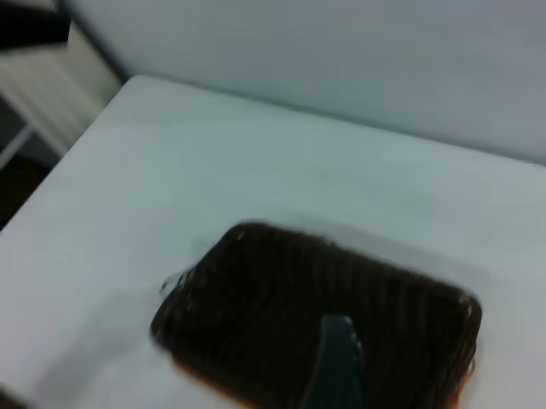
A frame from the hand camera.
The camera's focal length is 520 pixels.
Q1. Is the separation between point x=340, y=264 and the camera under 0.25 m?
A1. no

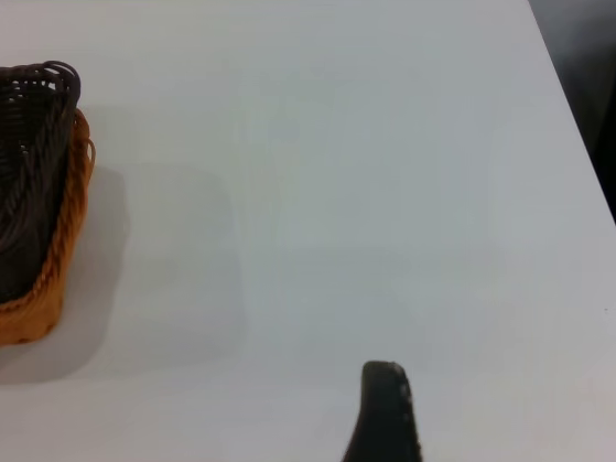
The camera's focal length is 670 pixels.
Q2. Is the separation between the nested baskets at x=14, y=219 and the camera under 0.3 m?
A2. no

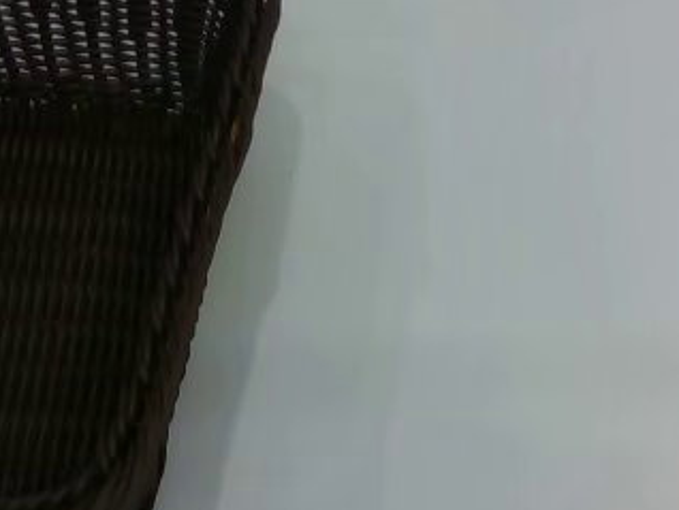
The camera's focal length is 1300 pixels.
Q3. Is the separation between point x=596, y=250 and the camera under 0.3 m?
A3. no

